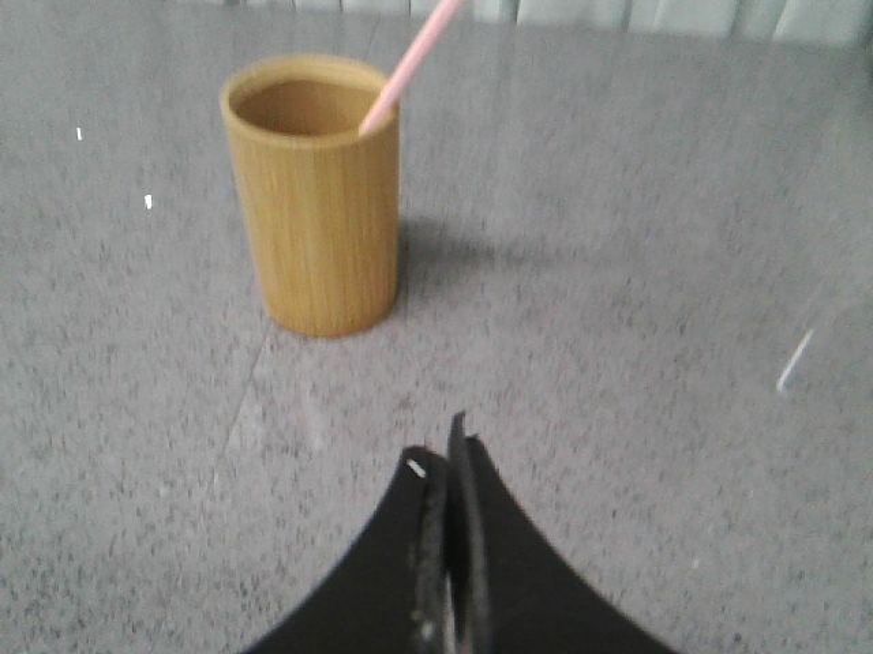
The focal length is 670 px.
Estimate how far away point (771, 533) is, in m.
0.31
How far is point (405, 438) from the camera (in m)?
0.34
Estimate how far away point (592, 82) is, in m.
0.60
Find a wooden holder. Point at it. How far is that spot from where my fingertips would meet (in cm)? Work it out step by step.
Where the fingertips would meet: pixel (449, 495), depth ≈ 11.7 cm
Wooden holder: pixel (317, 183), depth ≈ 29.7 cm
Ahead = object depth − fingertip depth = 29.7 − 11.7 = 18.0 cm
Right of the fingertips ≈ -5.4 cm
Down from the fingertips ≈ -8.9 cm
Total distance = √(ahead² + right² + down²) = √(18.0² + (-5.4)² + (-8.9)²) = 20.8 cm
